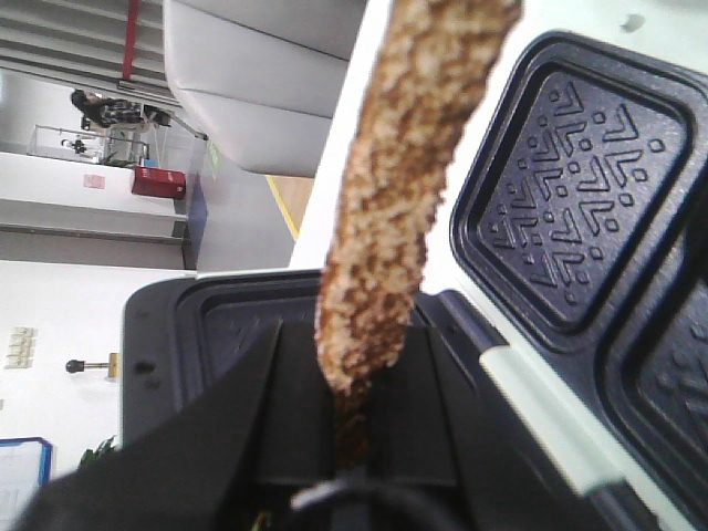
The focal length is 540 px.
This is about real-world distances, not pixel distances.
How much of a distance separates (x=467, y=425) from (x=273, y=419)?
0.098 feet

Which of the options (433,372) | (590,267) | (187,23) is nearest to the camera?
(433,372)

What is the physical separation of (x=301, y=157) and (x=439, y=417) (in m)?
1.000

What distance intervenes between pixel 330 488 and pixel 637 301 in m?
0.191

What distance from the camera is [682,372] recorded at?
20.8 cm

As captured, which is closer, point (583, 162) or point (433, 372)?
point (433, 372)

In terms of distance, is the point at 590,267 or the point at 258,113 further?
the point at 258,113

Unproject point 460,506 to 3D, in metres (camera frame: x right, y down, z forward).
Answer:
(0.014, 0.035, 0.072)

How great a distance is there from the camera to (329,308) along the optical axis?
8.8 cm

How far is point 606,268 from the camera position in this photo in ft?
0.776

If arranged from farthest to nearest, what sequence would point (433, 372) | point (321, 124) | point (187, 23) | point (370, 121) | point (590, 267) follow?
point (321, 124), point (187, 23), point (590, 267), point (433, 372), point (370, 121)

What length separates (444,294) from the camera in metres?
0.315

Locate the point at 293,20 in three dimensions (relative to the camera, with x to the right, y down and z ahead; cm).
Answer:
(-11.3, -40.5, 100.2)

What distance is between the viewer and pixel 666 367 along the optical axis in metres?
0.213

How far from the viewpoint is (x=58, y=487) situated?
0.200 feet

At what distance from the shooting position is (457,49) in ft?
0.223

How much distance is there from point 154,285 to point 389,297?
0.746ft

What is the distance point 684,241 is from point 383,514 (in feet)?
0.610

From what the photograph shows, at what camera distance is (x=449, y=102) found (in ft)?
0.233

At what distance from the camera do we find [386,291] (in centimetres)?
8.5

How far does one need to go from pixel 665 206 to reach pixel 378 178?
7.16 inches

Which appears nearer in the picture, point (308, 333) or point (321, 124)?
point (308, 333)

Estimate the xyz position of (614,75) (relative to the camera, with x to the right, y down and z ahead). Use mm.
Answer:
(113, -72, 239)
